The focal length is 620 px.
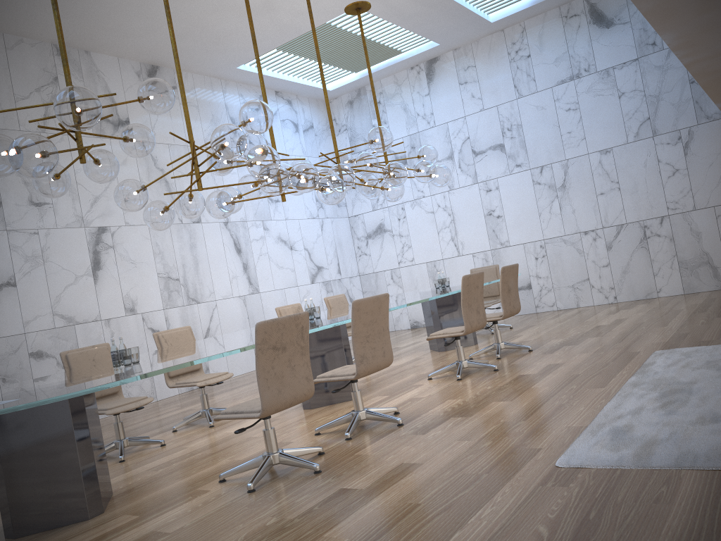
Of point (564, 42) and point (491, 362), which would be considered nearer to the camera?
point (491, 362)

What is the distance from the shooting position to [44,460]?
3.75 metres

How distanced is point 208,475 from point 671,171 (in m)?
8.44

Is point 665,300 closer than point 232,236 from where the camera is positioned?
Yes

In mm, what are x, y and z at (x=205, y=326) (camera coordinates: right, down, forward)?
(-2386, 864, 9641)

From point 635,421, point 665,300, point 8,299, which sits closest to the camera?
point 635,421

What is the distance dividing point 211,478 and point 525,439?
2081 mm

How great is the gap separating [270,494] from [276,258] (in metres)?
7.76

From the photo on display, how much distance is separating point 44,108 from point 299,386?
620cm

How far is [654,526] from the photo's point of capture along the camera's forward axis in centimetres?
237

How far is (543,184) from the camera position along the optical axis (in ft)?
35.3

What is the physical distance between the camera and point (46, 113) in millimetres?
8099

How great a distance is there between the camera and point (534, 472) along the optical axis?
10.4ft

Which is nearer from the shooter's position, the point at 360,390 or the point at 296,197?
the point at 360,390

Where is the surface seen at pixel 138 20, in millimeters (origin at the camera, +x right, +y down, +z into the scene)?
(-2899, -3257, 8149)

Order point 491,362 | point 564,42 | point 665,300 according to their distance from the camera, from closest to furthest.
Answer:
point 491,362, point 665,300, point 564,42

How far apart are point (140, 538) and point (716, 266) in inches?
357

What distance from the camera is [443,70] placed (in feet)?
38.2

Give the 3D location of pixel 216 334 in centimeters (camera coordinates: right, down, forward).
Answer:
(-226, 100, 979)

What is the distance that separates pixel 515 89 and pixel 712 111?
313cm

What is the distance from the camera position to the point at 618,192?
398 inches

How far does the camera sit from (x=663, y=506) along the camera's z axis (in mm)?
2518

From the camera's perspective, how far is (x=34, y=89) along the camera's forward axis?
316 inches
